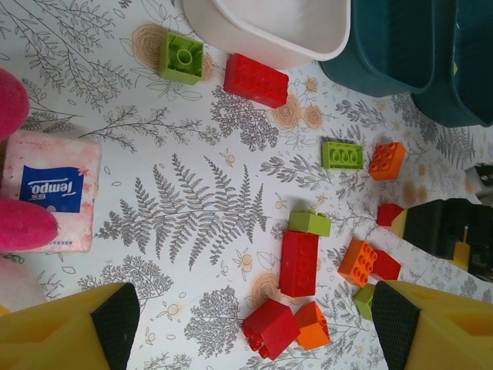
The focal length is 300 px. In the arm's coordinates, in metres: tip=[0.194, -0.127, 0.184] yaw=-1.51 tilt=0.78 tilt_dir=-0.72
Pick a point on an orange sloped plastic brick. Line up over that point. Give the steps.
Orange sloped plastic brick: at (357, 265)
Where the gripper would land: (129, 245)
Offset right in the image ≈ 0.254 m
Offset up in the image ≈ -0.044 m
Image right, in the arm's axes = (cos(yaw), sin(yaw)) = (cos(-1.51), sin(-1.51)) = (0.061, -0.998)
Image up, in the arm's axes = (-sin(yaw), cos(yaw)) = (0.998, 0.061)
Move = offset right * image right + offset up * image up = 0.254 * (0.061, -0.998) + (-0.044) * (0.998, 0.061) = (-0.028, -0.256) m
New position = tip + move = (0.194, -0.127) + (-0.028, -0.256) = (0.166, -0.383) m
Distance to move = sqrt((-0.028)^2 + (-0.256)^2) = 0.258 m
Lined up to begin with (within 0.02 m)? 0.258 >= 0.02, so no
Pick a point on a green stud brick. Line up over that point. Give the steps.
Green stud brick: at (182, 53)
Where the gripper would land: (129, 245)
Offset right in the image ≈ 0.035 m
Offset up in the image ≈ 0.157 m
Image right, in the arm's axes = (cos(yaw), sin(yaw)) = (cos(-1.51), sin(-1.51)) = (0.061, -0.998)
Image up, in the arm's axes = (-sin(yaw), cos(yaw)) = (0.998, 0.061)
Move = offset right * image right + offset up * image up = 0.035 * (0.061, -0.998) + 0.157 * (0.998, 0.061) = (0.159, -0.025) m
New position = tip + move = (0.194, -0.127) + (0.159, -0.025) = (0.353, -0.152) m
Distance to move = sqrt(0.159^2 + (-0.025)^2) = 0.161 m
Lined up to begin with (within 0.02 m)? 0.161 >= 0.02, so no
